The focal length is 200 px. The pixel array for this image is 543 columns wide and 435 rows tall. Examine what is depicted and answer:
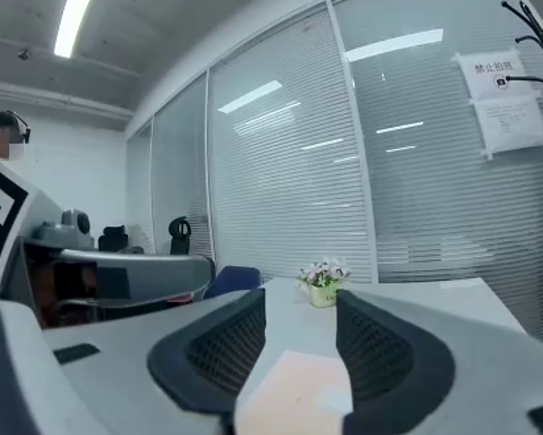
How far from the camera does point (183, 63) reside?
167.2 centimetres

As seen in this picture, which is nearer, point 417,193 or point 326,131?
point 417,193

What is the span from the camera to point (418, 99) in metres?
0.609

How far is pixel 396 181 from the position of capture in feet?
2.373

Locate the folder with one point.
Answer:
[289, 407]

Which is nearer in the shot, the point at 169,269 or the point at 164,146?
the point at 169,269

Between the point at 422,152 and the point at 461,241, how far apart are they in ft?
1.331

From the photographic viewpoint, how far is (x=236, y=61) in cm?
122.4

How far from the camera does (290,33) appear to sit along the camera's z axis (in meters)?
0.939

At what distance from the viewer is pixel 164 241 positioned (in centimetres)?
197.6

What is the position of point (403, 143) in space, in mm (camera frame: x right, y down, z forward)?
(551, -305, 681)

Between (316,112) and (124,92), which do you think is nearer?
(316,112)

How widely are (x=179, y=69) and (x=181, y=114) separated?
607 millimetres

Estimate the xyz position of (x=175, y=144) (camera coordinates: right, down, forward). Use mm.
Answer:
(-916, -665, 1732)

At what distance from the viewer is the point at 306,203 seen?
3.225 feet

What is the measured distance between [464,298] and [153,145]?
2780mm

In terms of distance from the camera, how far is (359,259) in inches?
33.34

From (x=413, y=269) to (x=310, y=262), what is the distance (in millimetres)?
489
